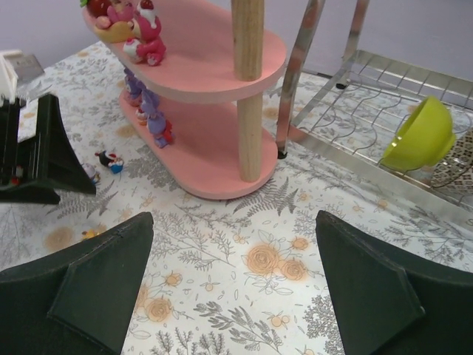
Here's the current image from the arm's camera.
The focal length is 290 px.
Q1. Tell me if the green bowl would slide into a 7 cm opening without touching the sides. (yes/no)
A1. No

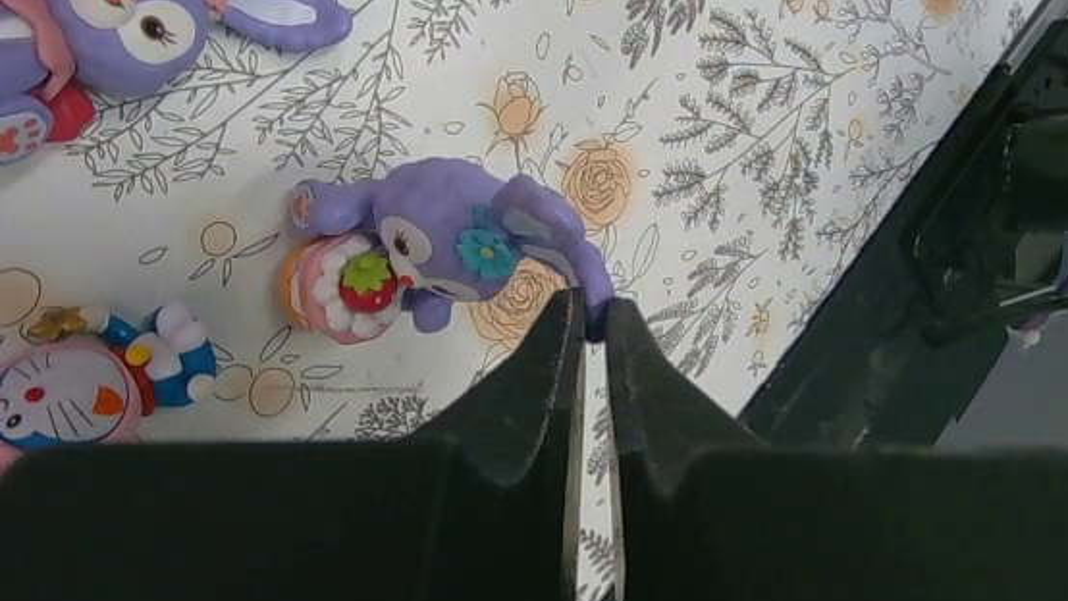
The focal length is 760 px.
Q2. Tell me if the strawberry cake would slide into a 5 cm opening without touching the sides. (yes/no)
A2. Yes

